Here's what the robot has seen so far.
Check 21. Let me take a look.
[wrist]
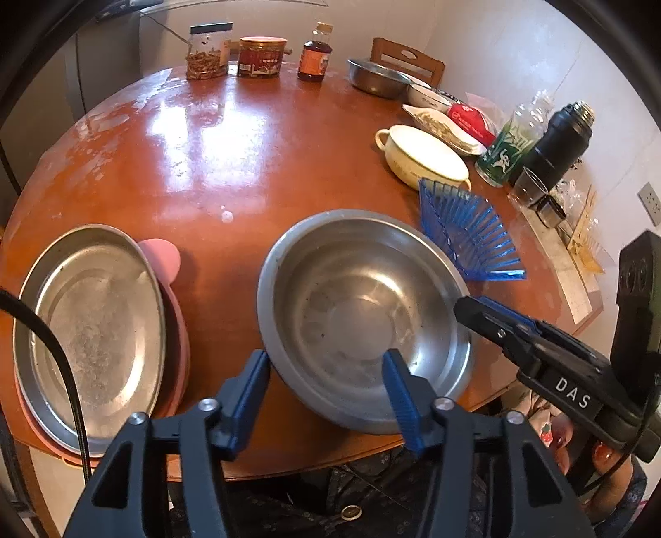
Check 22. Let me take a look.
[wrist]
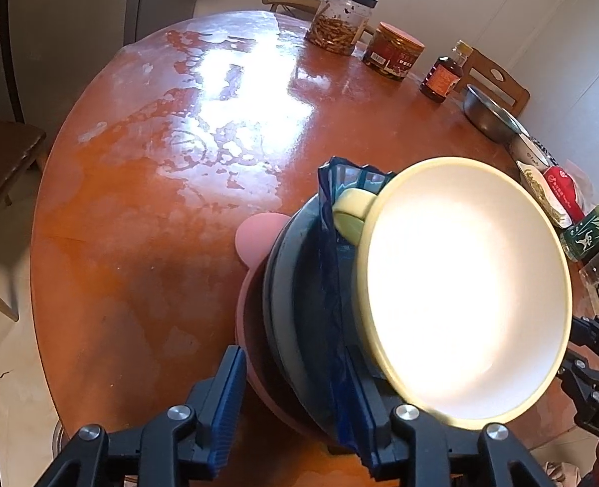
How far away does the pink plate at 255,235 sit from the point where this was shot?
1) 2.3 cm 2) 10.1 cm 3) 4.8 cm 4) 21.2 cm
4)
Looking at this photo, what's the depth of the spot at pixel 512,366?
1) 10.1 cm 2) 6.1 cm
1)
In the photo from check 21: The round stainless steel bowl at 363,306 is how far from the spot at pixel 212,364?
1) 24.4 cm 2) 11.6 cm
2)
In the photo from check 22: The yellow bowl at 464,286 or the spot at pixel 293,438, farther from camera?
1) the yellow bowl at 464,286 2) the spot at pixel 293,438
2)
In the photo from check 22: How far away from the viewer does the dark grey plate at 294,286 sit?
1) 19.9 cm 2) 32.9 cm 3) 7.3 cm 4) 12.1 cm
4)
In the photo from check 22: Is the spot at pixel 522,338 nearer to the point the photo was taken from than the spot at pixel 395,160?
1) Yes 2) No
1)
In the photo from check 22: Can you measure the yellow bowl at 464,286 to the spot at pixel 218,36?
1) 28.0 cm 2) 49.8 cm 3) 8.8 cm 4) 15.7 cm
2)
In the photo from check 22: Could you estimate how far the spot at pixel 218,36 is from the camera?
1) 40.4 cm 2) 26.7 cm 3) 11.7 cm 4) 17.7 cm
1)
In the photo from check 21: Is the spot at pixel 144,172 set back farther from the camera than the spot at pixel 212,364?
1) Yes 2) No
1)
